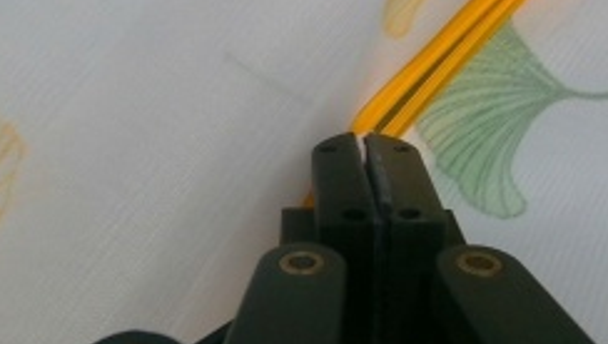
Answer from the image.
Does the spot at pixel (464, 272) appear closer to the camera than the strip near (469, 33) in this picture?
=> Yep
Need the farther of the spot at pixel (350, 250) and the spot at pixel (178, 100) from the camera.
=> spot at pixel (178, 100)
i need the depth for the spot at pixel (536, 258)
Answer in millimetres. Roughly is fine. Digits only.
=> 111
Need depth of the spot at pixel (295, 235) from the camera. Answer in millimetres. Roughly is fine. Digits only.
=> 86
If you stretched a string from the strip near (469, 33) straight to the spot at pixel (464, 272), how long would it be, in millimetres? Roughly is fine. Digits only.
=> 70
